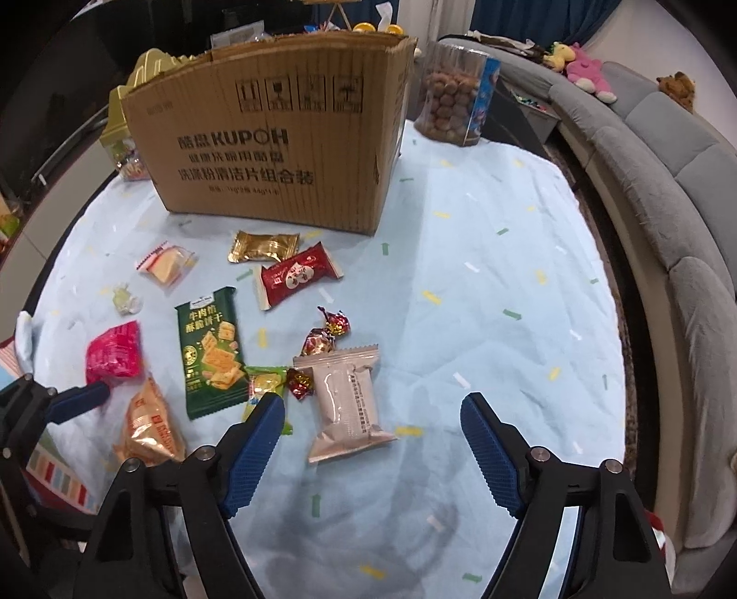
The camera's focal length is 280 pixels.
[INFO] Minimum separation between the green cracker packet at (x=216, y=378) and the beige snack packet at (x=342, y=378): 3.5 centimetres
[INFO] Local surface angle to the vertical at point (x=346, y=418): 83 degrees
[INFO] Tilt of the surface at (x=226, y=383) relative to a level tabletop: 24 degrees
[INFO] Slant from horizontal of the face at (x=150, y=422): 9 degrees
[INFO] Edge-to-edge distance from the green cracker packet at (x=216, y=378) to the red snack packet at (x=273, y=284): 1.8 centimetres
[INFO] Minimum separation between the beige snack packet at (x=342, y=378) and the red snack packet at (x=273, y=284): 5.0 centimetres
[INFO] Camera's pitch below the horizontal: 59 degrees
